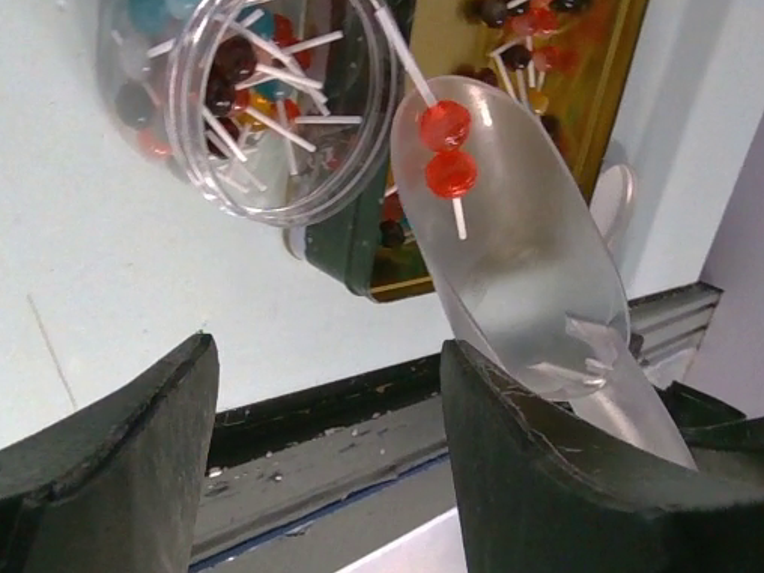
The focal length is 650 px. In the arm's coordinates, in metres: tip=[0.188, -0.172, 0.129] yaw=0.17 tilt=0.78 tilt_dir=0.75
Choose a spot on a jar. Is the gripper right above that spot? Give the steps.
Jar: pixel (226, 75)
Going straight down, the gripper lands at: (108, 199)
Error right in the image ≈ 0.033 m
Error up in the image ≈ 0.045 m
Image right, in the arm's axes = (cos(yaw), sin(yaw)) = (cos(0.17), sin(0.17)) = (0.986, 0.169)
Image up, in the arm's axes = (-sin(yaw), cos(yaw)) = (-0.169, 0.986)
Move = error right · image right + error up · image up = 0.033 · (0.986, 0.169) + 0.045 · (-0.169, 0.986) = (0.025, 0.050) m
New position = tip + move = (0.188, -0.172) + (0.025, 0.050) = (0.213, -0.122) m
Length of the move = √(0.025² + 0.050²) = 0.056 m
Lined up (within 0.02 m)? 0.056 ≥ 0.02, so no
